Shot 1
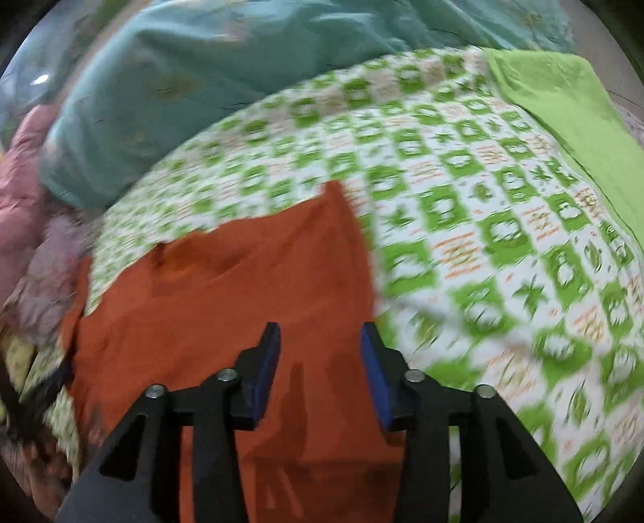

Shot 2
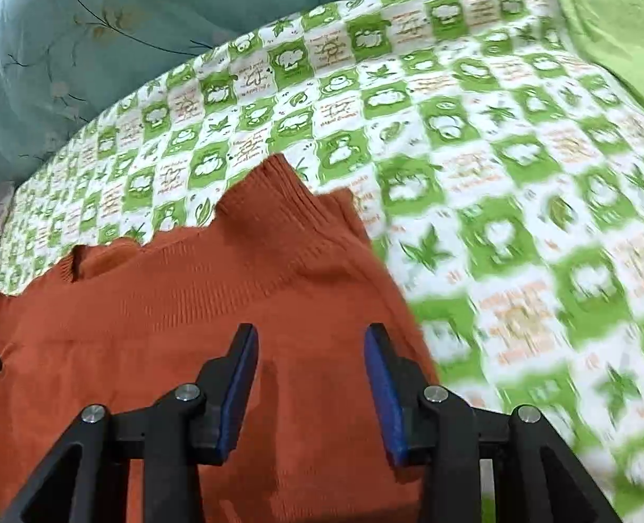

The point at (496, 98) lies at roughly 190 mm from the camera.
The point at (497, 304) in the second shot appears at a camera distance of 129 mm.
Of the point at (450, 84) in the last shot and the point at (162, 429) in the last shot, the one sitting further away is the point at (450, 84) in the last shot.
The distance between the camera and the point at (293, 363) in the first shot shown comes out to 141 mm.
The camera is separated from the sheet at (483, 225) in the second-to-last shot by 151 mm.
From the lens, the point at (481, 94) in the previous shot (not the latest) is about 222 mm away.
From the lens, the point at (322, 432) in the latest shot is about 116 mm away.
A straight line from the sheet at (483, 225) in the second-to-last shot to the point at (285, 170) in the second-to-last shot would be 227 mm long.
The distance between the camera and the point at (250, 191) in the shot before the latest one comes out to 293 mm.
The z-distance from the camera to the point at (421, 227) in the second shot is 164 mm.
